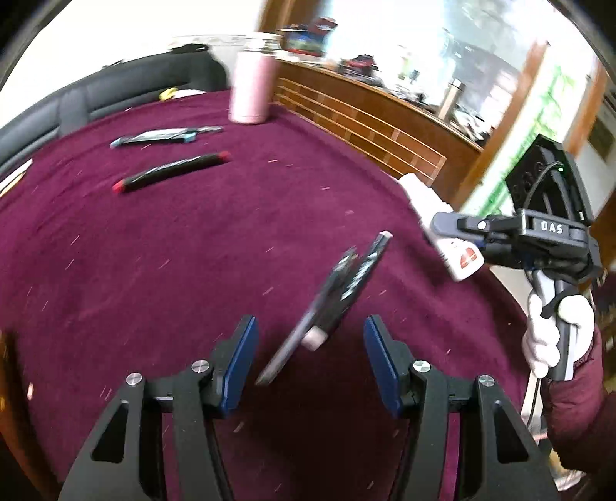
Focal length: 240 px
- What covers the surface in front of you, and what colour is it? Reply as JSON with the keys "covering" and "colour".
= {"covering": "cloth", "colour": "maroon"}
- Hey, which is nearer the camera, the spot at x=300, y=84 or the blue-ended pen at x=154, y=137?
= blue-ended pen at x=154, y=137
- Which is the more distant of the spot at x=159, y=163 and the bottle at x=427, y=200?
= spot at x=159, y=163
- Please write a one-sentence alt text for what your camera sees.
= Several pens and a pink bottle sit in a cluttered room while a gloved hand holds a gripper device at the right.
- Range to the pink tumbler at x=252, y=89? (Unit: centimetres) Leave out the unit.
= 31.4
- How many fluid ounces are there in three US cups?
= 24 fluid ounces
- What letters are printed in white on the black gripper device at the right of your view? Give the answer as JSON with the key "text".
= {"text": "DAS"}
